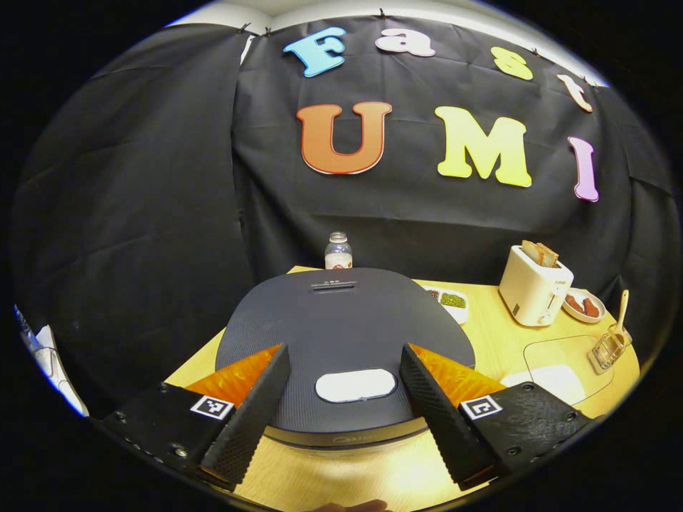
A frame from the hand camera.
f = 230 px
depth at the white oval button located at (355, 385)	12 cm.
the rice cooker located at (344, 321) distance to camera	20 cm.
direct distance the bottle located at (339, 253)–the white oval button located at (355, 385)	39 cm.
